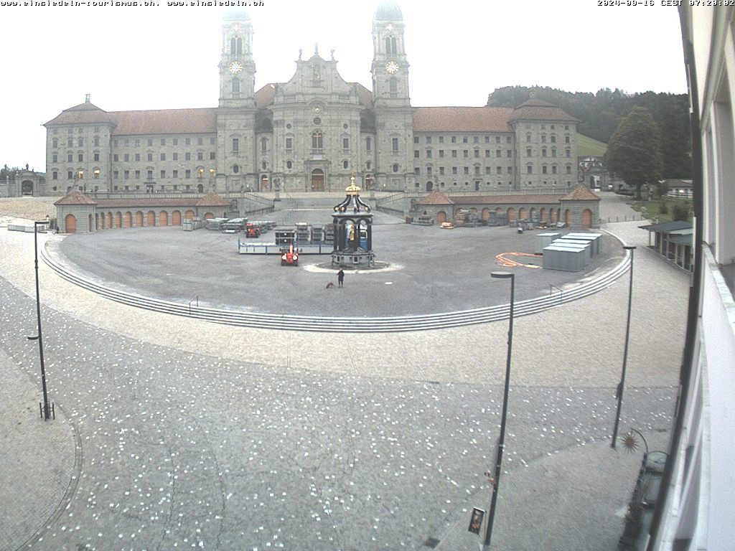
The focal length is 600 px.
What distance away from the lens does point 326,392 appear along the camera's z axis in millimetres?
20453

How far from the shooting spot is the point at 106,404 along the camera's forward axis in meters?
19.7

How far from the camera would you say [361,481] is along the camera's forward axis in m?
15.1

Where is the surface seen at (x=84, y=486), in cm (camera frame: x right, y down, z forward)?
(-694, 518, 1470)

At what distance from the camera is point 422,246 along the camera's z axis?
54.1 meters

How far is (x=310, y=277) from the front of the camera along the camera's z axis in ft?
129

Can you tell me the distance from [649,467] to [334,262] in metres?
31.8

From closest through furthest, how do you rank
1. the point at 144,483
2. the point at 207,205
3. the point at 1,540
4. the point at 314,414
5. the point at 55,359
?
the point at 1,540, the point at 144,483, the point at 314,414, the point at 55,359, the point at 207,205

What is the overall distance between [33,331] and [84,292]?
7.41 meters

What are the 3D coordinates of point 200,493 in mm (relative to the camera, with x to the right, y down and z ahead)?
(-4014, 5257, 14414)

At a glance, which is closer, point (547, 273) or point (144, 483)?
point (144, 483)

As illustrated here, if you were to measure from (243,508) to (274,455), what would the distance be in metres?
2.46

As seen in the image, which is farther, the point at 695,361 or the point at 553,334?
the point at 553,334

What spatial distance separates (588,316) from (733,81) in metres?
26.8

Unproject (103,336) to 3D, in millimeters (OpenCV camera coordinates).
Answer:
(-11856, 2726, 26938)

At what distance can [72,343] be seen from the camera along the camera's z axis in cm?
2584

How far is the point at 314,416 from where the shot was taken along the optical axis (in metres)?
18.6

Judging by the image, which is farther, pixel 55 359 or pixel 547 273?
pixel 547 273

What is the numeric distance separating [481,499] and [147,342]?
1720 centimetres

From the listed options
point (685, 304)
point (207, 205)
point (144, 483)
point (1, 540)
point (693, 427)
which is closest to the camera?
point (693, 427)

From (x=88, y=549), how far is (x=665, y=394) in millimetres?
18162

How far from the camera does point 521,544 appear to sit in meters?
12.5

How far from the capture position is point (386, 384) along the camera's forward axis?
70.0ft
